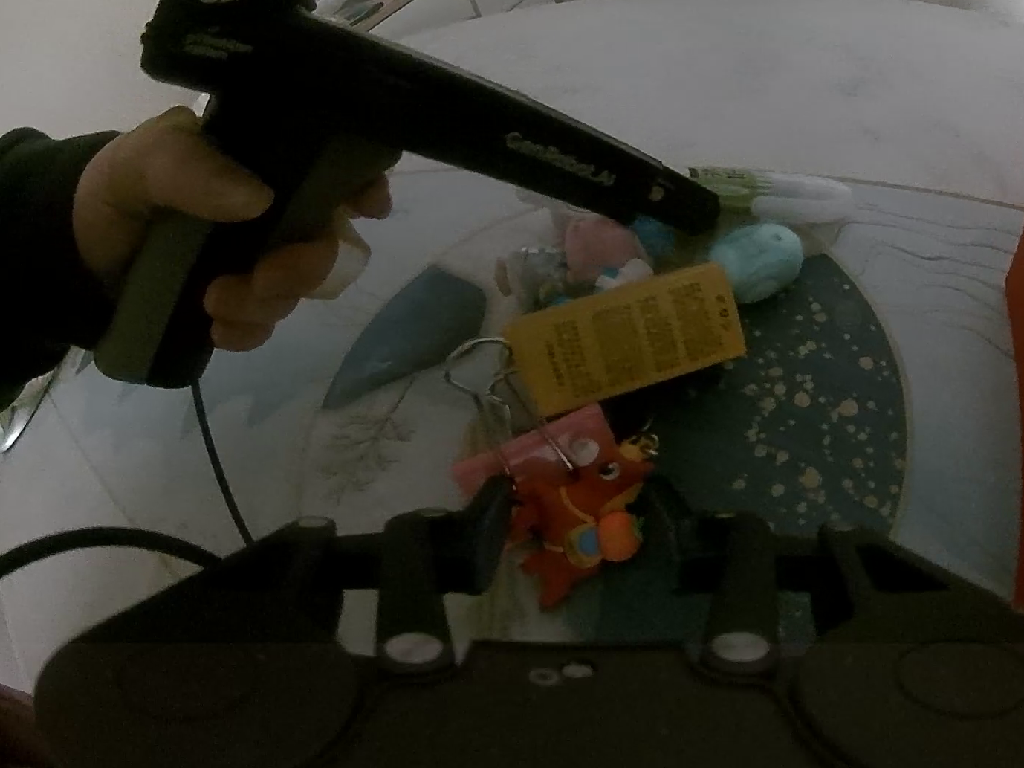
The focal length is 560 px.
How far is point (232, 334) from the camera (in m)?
0.151
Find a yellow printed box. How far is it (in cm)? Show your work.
Pixel: (629, 336)
Endpoints: (513, 372), (736, 307)
Apparent size = √((736 - 513)² + (372 - 307)²) = 232 px
Real size ≈ 6.7 cm
Distance = focal length × real size / apparent size = 560 × 6.7 / 232 = 16.2 cm
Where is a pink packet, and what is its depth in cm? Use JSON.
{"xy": [532, 455], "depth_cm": 14.5}
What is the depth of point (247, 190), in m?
0.115
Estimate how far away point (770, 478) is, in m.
0.153
